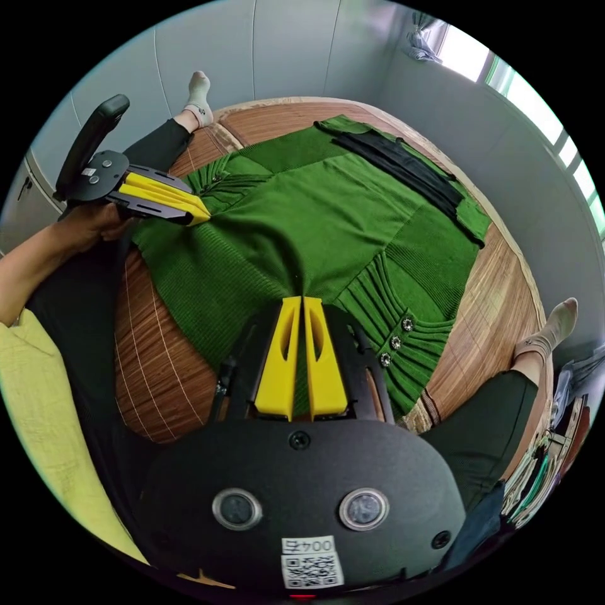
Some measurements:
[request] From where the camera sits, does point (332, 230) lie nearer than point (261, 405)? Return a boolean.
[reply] false
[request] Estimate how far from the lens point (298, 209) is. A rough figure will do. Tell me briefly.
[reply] Approximately 221mm.
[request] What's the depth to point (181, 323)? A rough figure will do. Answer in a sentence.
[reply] The camera is 179mm from point (181, 323).
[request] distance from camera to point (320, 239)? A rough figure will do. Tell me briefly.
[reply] Approximately 210mm.
